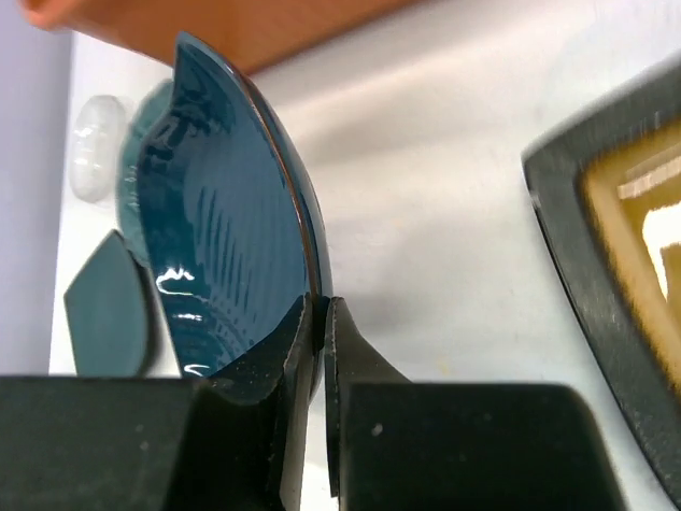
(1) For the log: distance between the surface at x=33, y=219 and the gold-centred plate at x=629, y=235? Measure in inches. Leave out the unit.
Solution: 31.0
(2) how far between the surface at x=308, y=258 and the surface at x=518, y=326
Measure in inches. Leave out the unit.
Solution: 6.4
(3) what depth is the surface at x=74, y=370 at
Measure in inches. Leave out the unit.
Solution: 23.0
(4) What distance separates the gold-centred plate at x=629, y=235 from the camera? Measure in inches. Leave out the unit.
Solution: 8.2
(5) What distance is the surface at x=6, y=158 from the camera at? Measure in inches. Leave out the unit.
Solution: 25.3
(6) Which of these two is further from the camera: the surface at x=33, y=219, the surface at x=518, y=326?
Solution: surface at x=33, y=219
